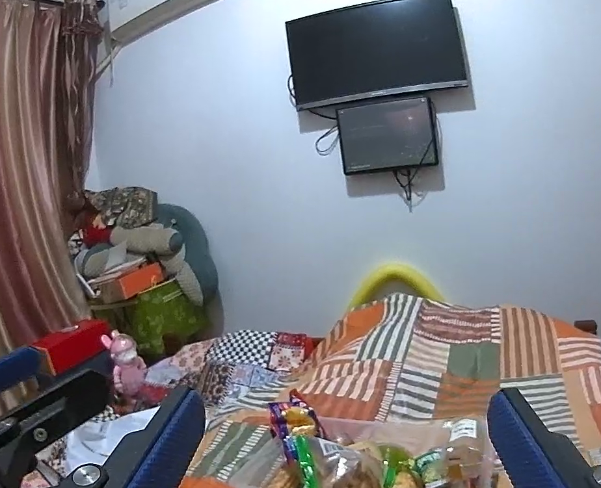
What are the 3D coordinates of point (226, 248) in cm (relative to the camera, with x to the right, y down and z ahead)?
(-37.6, 1.9, 201.5)

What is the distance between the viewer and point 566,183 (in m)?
1.378

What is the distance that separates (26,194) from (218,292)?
45.48 inches

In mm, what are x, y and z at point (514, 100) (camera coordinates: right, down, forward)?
(847, -613, 1400)

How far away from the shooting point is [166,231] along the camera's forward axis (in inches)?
75.25

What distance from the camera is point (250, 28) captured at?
1.761m

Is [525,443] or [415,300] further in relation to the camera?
[415,300]

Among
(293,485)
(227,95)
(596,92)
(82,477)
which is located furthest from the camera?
(227,95)

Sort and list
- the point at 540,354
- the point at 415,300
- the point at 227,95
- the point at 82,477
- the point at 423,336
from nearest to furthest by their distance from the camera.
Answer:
1. the point at 82,477
2. the point at 540,354
3. the point at 423,336
4. the point at 415,300
5. the point at 227,95

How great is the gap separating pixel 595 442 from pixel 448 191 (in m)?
1.315

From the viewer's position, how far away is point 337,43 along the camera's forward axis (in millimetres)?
1558

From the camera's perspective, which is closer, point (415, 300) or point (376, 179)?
point (415, 300)

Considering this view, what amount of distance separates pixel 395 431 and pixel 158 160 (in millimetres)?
2004

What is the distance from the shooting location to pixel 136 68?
6.714 feet

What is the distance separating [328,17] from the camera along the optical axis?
5.087 ft

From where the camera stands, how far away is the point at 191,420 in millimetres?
100

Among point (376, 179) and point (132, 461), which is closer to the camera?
point (132, 461)

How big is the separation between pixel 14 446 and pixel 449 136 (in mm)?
1681

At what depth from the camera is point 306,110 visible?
1743 mm

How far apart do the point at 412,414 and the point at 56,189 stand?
6.899ft

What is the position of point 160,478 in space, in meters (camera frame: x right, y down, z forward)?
(-0.035, 0.055, 0.081)

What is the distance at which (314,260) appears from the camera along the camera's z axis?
185.3cm

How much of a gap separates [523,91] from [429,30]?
45.5 centimetres
